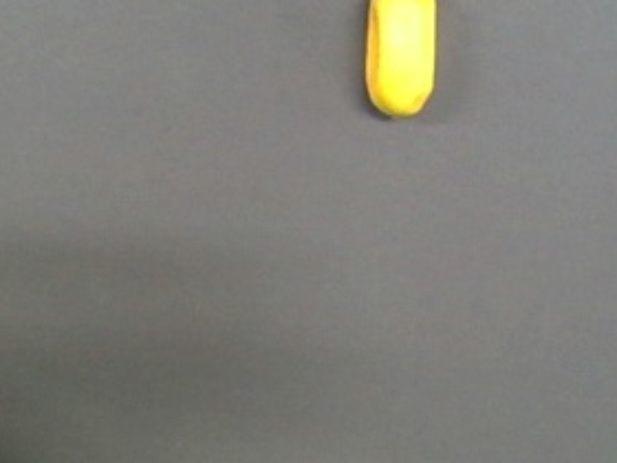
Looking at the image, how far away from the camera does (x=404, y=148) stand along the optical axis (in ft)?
1.837

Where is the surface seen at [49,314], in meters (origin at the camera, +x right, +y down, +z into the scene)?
(-0.183, 0.059, 0.596)

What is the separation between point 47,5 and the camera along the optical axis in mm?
551

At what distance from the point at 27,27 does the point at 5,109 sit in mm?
56

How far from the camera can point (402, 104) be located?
522mm

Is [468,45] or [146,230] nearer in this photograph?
[468,45]

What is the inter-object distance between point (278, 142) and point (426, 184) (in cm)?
10.1

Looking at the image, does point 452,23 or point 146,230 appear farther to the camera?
point 146,230

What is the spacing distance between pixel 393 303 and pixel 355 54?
0.554 feet

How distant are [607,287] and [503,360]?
0.280 feet

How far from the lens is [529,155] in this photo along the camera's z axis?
0.557 m

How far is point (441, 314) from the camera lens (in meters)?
0.584

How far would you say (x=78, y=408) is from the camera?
612mm

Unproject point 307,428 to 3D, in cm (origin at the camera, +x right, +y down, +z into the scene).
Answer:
(-0.1, 14.2, 60.8)

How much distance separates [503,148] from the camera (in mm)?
557

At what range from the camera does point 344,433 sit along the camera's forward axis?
60.7 centimetres

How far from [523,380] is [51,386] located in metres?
0.336

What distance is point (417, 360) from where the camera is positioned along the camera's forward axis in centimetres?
59.2

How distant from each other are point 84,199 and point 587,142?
33.5 centimetres

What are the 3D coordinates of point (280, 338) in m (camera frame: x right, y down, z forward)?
(-0.019, 0.075, 0.593)
